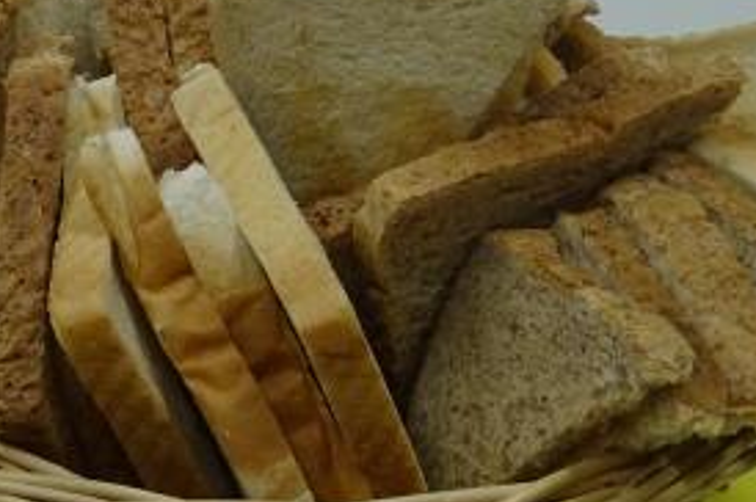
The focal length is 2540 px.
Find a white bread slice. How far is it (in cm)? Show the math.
Location: (302, 279)
Endpoints: (197, 70), (406, 489)
Apparent span = √((406 − 197)² + (489 − 70)²) = 468 px
True span ≈ 10.9 cm
Depth = focal length × true span / apparent span = 2540 × 10.9 / 468 = 59.2 cm
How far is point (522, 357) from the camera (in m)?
0.593
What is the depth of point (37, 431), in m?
0.581
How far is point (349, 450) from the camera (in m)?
0.595
